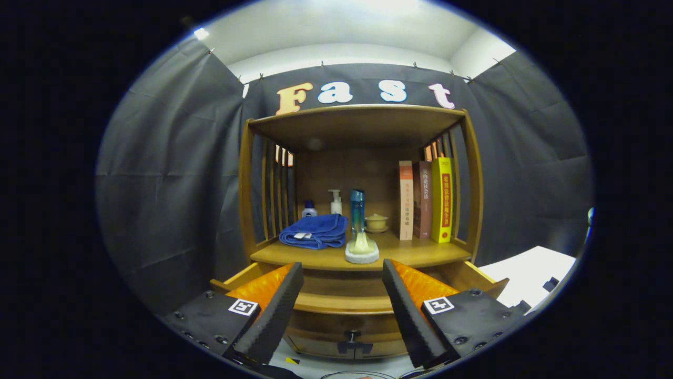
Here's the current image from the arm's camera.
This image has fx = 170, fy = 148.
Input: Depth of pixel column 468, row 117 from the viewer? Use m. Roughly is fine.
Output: About 0.31 meters.
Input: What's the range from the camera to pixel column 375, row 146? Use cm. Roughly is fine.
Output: About 67 centimeters.
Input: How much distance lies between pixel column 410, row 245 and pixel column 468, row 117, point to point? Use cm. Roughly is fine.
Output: About 44 centimeters.
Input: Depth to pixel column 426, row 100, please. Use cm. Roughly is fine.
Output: About 105 centimeters.
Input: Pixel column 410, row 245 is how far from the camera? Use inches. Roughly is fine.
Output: About 18 inches.
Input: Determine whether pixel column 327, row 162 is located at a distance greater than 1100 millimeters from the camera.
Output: No.
